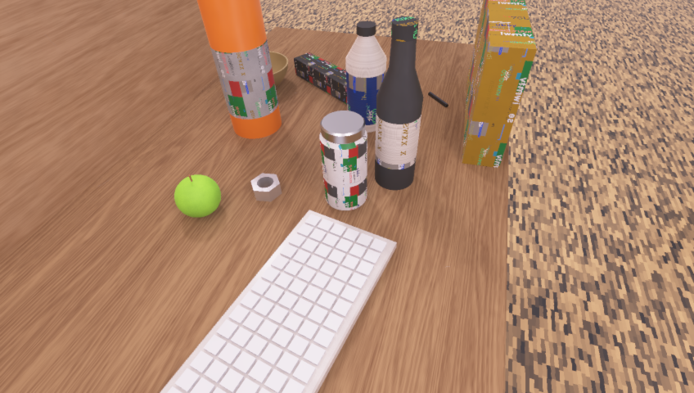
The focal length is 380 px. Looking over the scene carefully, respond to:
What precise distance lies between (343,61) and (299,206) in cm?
47.6

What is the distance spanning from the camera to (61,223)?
0.533m

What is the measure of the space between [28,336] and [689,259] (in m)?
1.727

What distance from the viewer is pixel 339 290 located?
16.62 inches

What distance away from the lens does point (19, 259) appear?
19.30 inches

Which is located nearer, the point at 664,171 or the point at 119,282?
the point at 119,282

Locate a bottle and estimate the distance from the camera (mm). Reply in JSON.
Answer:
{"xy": [398, 110], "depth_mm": 467}

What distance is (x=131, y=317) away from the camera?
425 millimetres

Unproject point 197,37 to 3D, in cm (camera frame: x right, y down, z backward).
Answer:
(-40.8, -43.5, -103.1)

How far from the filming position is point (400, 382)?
36.5 cm

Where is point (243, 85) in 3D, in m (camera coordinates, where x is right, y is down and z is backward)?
(-0.164, -0.176, -0.598)

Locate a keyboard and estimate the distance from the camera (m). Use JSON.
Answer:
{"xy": [290, 313], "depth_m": 0.403}

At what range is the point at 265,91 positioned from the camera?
62.2cm

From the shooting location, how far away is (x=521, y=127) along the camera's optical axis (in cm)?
185.4

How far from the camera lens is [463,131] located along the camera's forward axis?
66.4 centimetres

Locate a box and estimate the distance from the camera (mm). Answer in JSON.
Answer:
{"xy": [322, 75], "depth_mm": 757}

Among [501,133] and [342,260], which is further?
[501,133]

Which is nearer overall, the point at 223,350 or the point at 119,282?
the point at 223,350

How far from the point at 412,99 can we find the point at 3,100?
66.6 cm

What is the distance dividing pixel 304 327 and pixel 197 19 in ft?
3.110
